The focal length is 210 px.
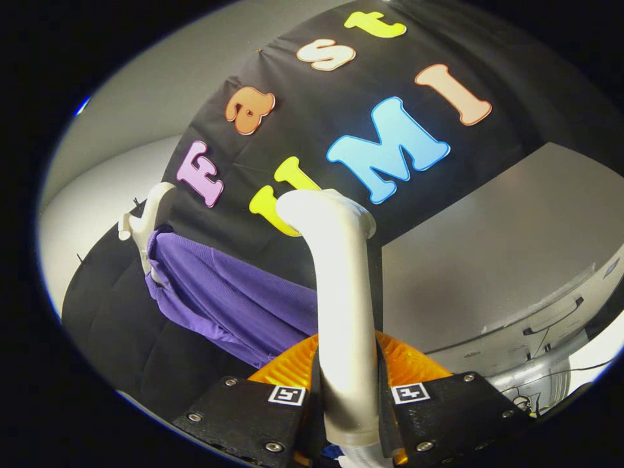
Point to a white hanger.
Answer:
(149, 221)

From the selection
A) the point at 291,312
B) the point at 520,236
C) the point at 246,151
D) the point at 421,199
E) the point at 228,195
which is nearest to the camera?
the point at 520,236

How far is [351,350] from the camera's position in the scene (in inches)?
3.60

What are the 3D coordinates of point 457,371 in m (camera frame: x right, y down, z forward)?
(0.163, 0.190, 0.155)

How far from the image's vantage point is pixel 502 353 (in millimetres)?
123

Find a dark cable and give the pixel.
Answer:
(572,370)

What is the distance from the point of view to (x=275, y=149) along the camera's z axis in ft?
2.52

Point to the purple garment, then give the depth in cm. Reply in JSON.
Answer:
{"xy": [230, 299], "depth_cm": 34.6}

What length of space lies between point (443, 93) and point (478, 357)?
816mm

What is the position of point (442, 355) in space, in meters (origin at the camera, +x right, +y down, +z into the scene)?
(0.159, 0.180, 0.190)

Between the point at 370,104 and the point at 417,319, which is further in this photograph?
the point at 370,104

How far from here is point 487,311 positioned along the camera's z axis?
183 mm

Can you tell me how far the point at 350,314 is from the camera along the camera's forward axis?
0.10m

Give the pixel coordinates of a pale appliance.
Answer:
[548,324]

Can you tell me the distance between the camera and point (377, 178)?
2.296ft

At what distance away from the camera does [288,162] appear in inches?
30.60

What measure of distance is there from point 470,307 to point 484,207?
0.763 feet

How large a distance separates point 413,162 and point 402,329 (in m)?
0.60

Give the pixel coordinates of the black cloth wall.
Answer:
[483,58]

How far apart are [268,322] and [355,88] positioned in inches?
32.08

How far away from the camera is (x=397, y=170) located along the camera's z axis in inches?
25.99

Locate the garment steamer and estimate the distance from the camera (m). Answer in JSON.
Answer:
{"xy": [340, 305], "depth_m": 0.109}
